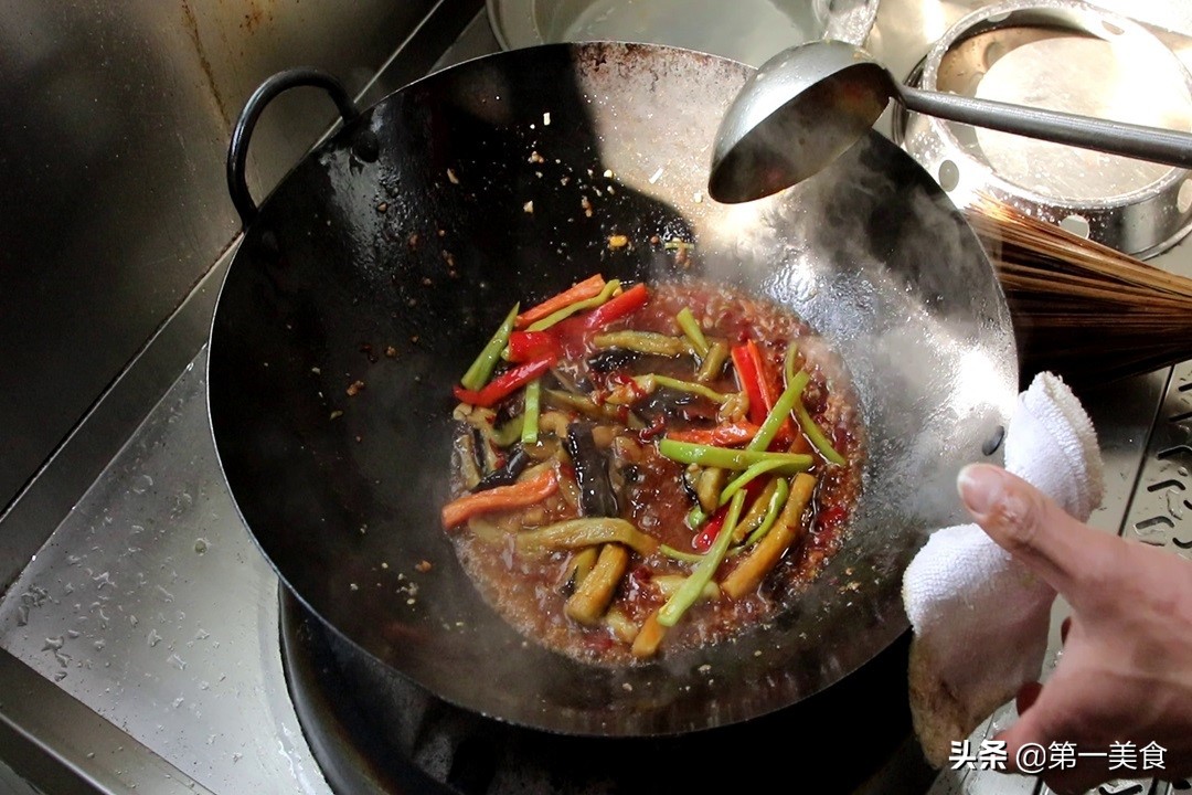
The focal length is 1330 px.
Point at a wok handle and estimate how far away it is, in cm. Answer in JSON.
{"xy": [255, 114], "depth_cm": 62.9}
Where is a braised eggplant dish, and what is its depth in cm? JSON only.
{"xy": [650, 467], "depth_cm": 73.4}
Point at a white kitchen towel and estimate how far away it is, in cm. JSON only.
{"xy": [988, 584], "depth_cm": 54.9}
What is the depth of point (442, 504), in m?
0.724
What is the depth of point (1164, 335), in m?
0.696
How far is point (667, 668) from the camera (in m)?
0.656
